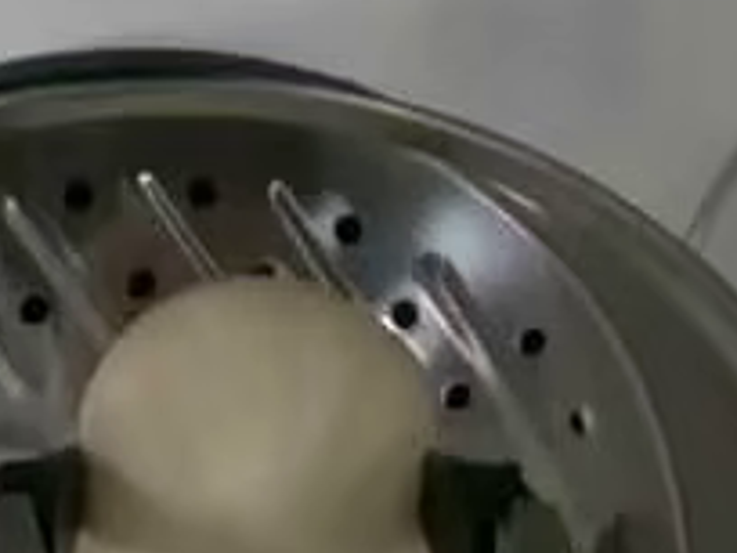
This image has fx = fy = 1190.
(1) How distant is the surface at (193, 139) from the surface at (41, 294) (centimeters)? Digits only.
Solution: 4.8
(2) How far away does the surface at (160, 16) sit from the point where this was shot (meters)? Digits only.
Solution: 0.394
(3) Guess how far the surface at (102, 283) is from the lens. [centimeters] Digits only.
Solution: 25.9
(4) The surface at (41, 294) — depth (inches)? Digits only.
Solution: 10.0
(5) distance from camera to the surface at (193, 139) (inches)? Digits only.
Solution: 10.0
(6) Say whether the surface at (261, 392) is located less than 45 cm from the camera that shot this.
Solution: Yes
